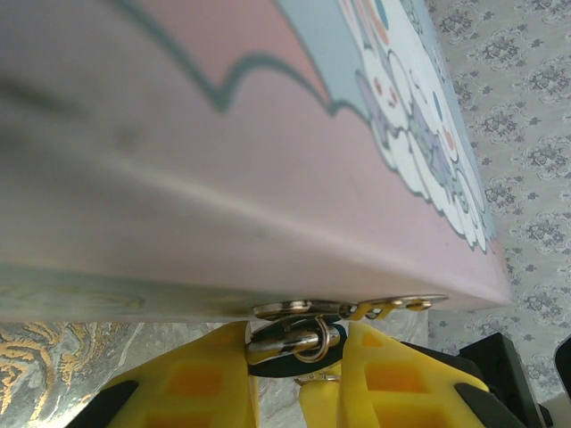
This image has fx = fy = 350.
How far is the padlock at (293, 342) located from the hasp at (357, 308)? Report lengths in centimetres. 2.3
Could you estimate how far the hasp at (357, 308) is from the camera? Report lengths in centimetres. 9.2
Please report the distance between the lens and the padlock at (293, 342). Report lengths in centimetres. 7.7
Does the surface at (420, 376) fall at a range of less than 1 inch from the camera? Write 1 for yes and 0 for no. 0
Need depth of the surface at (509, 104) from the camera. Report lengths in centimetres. 54.1
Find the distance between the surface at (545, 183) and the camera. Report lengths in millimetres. 523
